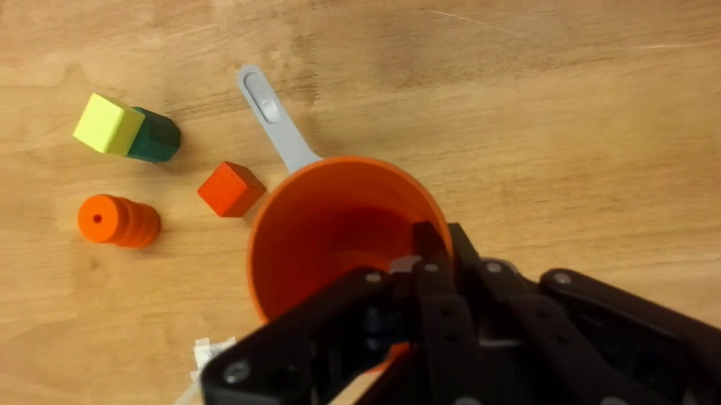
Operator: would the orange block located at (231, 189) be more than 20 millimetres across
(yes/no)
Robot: yes
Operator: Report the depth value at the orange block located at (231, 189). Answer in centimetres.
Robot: The camera is 30.0 centimetres from the orange block located at (231, 189).
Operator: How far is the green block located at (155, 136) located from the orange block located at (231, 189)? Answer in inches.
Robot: The distance is about 3.1 inches.
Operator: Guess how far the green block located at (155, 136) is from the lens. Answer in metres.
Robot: Roughly 0.317 metres.
